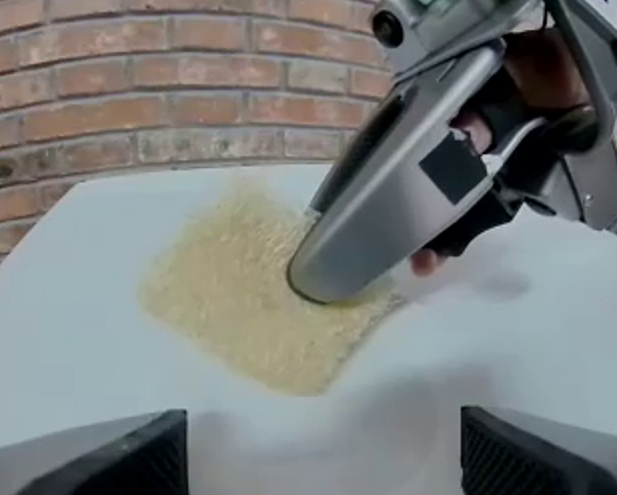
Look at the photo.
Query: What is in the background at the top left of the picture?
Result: It is a brick wall.
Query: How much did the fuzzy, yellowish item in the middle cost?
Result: Can't tell from the photo.
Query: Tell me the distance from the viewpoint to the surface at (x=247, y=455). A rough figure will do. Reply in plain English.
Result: Estimated at 0.10m.
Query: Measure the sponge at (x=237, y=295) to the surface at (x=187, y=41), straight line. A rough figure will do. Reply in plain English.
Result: 0.47m
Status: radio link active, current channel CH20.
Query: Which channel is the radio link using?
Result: The radio link is using channel CH20.
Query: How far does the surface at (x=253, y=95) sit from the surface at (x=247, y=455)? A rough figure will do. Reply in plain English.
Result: ~0.51m
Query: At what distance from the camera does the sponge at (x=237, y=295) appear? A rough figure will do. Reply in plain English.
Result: That's 0.12m.
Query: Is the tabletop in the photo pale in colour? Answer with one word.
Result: Yes
